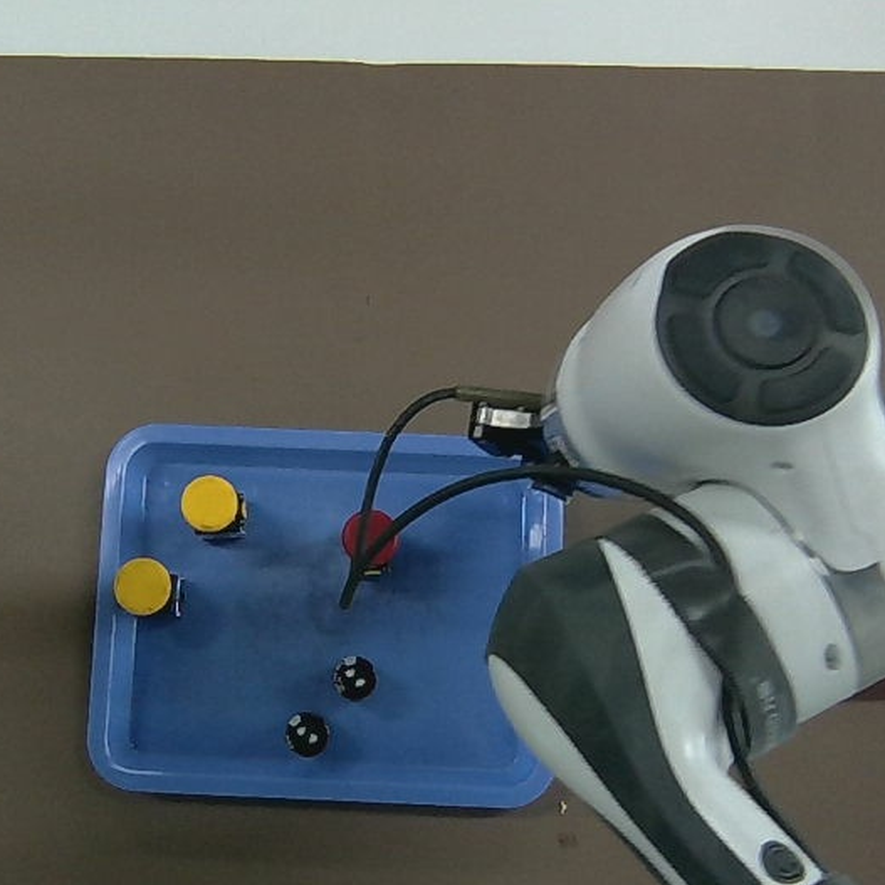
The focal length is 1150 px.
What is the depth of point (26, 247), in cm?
88.7
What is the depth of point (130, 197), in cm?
88.7
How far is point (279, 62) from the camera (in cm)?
89.8
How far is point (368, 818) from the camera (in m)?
0.837
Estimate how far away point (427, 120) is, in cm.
89.2
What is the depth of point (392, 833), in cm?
83.7
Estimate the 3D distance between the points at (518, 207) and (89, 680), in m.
0.482
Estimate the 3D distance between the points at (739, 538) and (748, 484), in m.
0.026
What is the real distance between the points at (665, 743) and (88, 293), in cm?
64.6
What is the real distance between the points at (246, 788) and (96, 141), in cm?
50.7
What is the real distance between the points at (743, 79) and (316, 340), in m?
0.390
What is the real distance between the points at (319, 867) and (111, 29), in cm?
66.7
